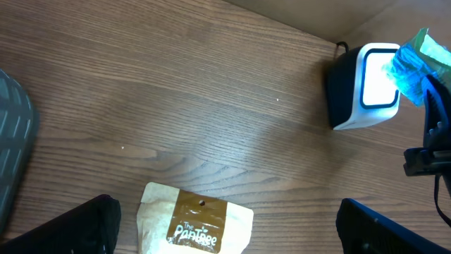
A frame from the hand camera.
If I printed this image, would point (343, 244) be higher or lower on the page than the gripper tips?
Lower.
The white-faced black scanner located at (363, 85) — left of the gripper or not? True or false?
False.
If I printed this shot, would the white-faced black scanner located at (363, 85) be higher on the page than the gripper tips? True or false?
True.
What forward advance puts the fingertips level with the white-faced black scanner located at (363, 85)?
25 cm.
